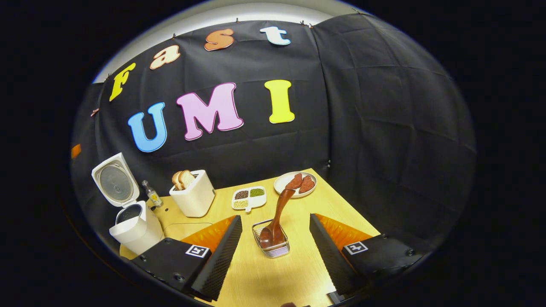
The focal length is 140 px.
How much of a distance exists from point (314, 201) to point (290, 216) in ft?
0.38

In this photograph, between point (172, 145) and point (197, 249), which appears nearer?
point (197, 249)

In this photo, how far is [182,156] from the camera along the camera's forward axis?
0.69 meters

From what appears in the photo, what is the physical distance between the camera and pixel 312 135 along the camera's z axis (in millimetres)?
873

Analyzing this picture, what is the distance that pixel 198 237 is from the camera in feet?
0.27

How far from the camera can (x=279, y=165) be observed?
86.7cm

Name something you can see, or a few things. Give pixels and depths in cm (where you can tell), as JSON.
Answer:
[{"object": "toaster", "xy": [194, 197], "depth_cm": 45.3}, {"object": "table", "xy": [341, 200], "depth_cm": 45.0}, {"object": "cooker", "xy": [132, 225]}, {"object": "wire holder", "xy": [271, 242]}, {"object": "small bottle", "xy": [152, 195]}, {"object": "spoon", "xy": [277, 217], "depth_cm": 30.6}]

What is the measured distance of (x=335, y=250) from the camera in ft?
0.22

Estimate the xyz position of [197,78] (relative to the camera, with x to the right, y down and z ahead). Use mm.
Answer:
(-433, -511, 573)

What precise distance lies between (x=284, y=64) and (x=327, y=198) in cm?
88.4

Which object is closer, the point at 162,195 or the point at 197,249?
the point at 197,249

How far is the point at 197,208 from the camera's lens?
0.46m

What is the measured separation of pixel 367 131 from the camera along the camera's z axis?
63.6 centimetres

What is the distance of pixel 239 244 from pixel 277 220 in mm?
179

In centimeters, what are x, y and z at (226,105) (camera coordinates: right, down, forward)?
(-25.9, -32.0, 67.8)

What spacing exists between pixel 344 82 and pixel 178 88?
1.00 metres

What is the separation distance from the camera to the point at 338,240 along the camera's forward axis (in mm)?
79

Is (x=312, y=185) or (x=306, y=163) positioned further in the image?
(x=306, y=163)
